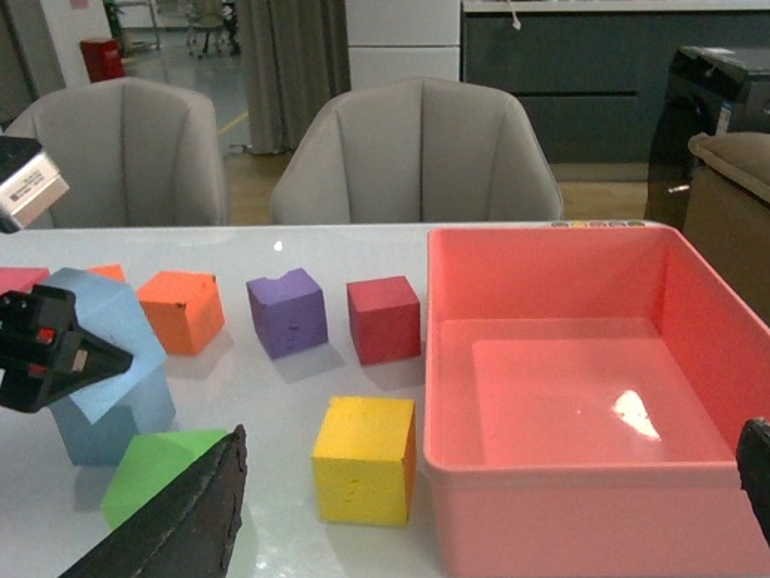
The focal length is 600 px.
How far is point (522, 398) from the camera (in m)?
0.52
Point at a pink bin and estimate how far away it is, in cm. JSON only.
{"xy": [599, 368], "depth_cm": 55.3}
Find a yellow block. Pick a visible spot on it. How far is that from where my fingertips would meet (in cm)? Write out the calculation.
Where the fingertips would meet: pixel (466, 441), depth ≈ 10.0 cm
Yellow block: pixel (364, 453), depth ≈ 37.6 cm
Forward = object depth - fingertip depth = 37.6 - 10.0 = 27.6 cm
Right of the fingertips ≈ -4.3 cm
Down from the fingertips ≈ 7.0 cm
Straight-line distance = √(forward² + right² + down²) = √(27.6² + (-4.3)² + 7.0²) = 28.8 cm
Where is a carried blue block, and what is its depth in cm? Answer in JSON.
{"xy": [106, 312], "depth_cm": 38.3}
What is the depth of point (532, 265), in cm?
60.0
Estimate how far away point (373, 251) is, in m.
0.80
